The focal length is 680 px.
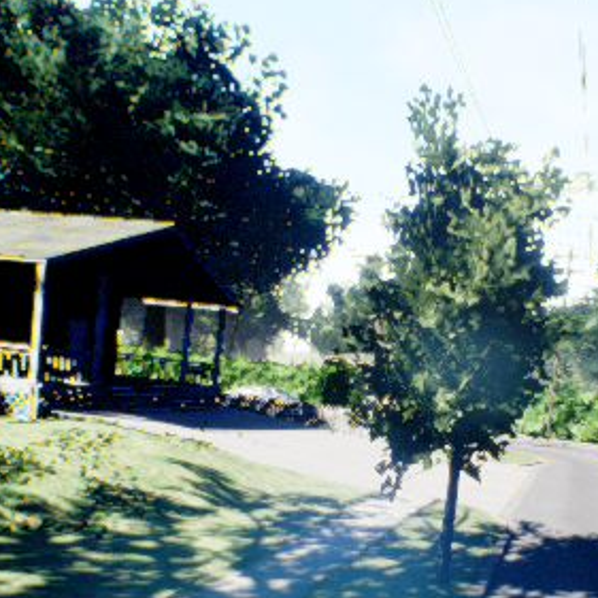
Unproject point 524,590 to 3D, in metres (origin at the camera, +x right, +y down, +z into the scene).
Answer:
(3.33, 4.33, 9.19)

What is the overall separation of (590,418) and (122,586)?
38.6 m

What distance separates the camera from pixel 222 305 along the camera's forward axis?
29.9 metres

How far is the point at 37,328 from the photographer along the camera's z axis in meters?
20.9

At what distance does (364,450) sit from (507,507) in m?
8.50

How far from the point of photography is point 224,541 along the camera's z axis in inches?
428

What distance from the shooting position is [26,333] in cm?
2730

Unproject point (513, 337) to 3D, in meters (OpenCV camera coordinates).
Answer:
(2.87, 0.51, 8.83)

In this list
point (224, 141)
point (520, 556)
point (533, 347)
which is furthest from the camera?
point (224, 141)

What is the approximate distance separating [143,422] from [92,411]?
1610 millimetres

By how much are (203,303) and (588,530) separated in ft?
63.8

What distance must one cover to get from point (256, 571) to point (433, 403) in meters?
3.36

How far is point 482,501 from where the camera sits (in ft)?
53.5

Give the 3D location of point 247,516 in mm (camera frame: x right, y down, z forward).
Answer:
(-968, 4176, 12833)

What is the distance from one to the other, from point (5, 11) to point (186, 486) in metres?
76.3

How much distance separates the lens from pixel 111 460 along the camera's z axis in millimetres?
14060

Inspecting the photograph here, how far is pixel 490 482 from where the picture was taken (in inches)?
773

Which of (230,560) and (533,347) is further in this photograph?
(230,560)

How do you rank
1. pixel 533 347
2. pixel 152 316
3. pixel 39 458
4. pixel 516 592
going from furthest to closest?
pixel 152 316
pixel 39 458
pixel 516 592
pixel 533 347

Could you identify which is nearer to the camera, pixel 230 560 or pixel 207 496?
pixel 230 560

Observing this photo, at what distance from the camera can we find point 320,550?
10379 millimetres

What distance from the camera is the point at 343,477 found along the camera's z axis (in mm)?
17776

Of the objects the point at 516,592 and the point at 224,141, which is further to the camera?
the point at 224,141
